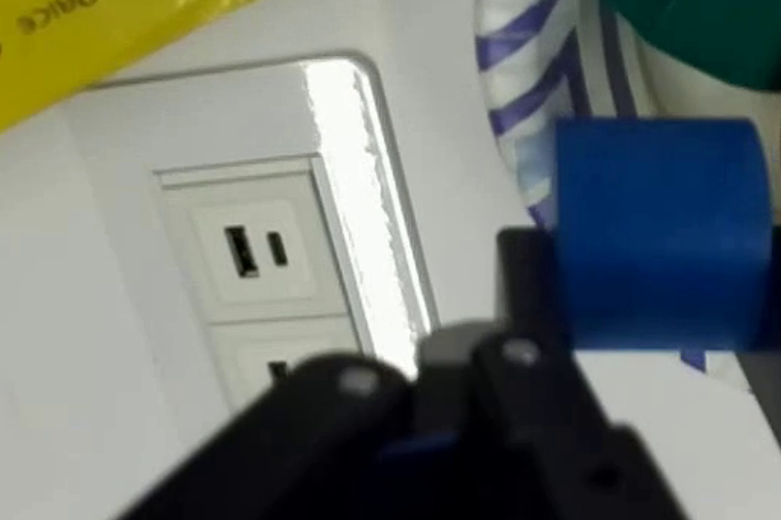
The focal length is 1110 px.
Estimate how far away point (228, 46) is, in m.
0.243
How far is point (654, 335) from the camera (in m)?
0.158
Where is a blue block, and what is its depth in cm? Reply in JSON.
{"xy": [664, 225], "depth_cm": 15.4}
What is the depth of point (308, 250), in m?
0.258
